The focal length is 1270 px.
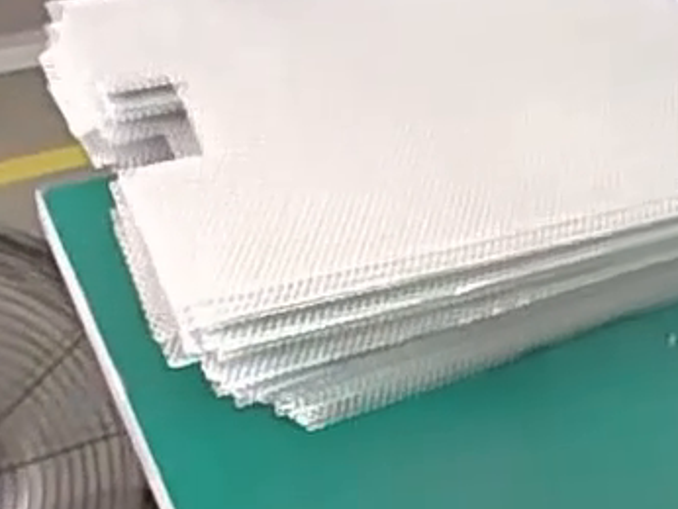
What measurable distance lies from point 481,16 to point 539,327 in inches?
8.34

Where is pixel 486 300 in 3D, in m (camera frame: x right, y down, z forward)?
(0.065, 0.020, 0.555)

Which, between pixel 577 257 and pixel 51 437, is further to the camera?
pixel 51 437

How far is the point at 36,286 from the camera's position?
1111 mm

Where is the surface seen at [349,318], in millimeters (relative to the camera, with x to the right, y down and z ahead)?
(5, 26, 529)

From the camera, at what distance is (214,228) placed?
0.602 meters

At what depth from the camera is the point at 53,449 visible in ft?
3.624

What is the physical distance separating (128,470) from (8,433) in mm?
109

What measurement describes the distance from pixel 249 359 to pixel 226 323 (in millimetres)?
18

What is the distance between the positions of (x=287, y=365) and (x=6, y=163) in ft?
4.630

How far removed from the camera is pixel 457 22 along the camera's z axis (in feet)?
2.366

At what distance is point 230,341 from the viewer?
51.6 cm

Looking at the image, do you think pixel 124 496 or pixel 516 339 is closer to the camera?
pixel 516 339

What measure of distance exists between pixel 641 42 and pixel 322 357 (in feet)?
0.962

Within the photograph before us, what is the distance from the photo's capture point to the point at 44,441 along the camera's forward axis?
111.3 cm

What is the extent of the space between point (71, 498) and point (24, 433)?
0.232 feet

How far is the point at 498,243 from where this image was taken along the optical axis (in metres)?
0.552

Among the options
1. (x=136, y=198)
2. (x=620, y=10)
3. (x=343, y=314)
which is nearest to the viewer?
(x=343, y=314)

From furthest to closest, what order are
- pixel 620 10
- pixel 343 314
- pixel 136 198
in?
pixel 620 10 → pixel 136 198 → pixel 343 314

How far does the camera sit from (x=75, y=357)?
111.4 centimetres

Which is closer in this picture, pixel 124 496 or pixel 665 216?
pixel 665 216

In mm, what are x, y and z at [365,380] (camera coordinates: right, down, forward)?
(12, 55, 565)

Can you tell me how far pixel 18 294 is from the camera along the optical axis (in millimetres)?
1112
